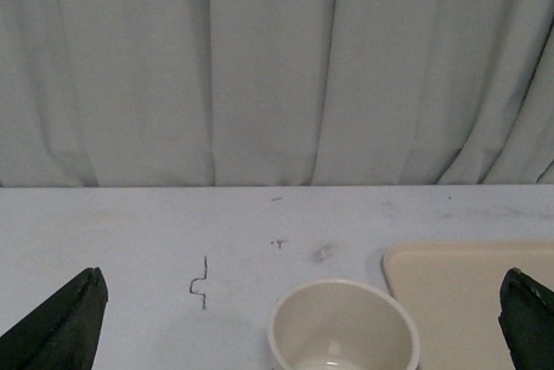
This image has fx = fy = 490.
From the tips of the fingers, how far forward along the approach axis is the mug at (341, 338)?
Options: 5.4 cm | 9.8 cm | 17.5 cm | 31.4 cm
17.5 cm
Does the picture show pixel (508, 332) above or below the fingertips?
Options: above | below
below
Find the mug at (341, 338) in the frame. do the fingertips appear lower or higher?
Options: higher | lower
higher
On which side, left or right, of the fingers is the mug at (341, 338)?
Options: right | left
right
